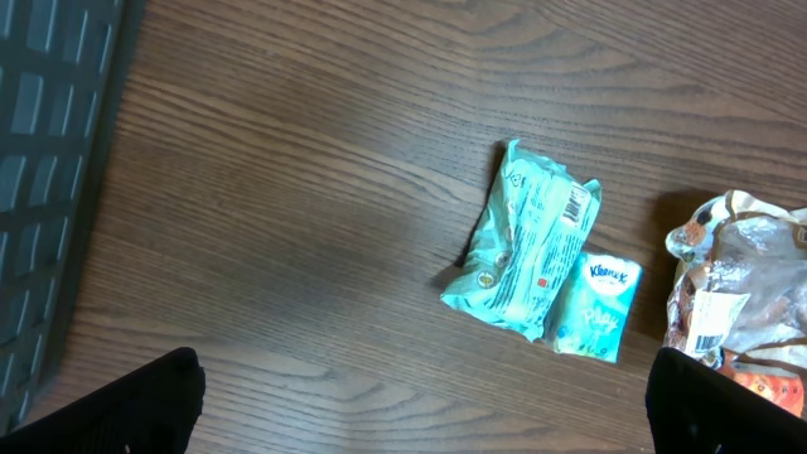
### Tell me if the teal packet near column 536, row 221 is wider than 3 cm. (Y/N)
Y.

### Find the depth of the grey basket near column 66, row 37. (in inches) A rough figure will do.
7 in.

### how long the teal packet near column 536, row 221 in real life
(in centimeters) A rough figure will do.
12 cm.

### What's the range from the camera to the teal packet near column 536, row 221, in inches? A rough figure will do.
11 in.

